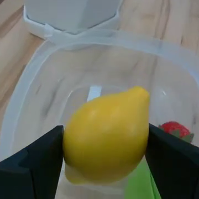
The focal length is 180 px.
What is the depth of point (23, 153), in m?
0.069
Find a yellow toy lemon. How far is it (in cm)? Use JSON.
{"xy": [107, 134], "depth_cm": 8.0}
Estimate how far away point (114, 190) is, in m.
0.155
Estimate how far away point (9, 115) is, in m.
0.140
